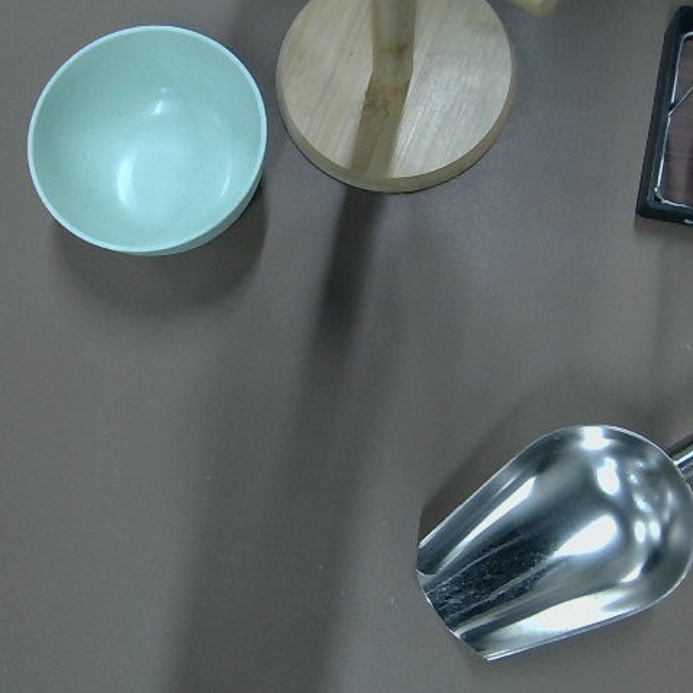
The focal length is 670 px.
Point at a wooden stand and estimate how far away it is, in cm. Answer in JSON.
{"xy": [396, 84], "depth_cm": 41.2}
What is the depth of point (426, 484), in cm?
38.6
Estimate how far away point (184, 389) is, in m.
0.404
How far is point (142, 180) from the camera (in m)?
0.419
